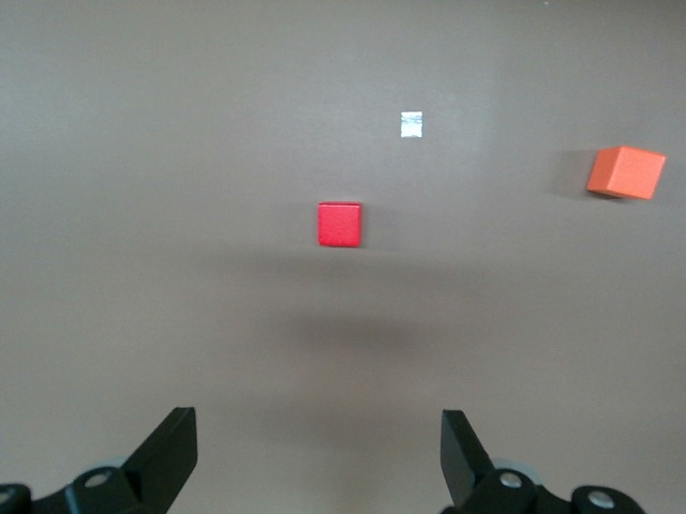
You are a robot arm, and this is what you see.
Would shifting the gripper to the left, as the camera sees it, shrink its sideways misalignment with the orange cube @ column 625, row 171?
no
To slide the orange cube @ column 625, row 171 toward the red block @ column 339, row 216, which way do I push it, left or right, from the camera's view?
left
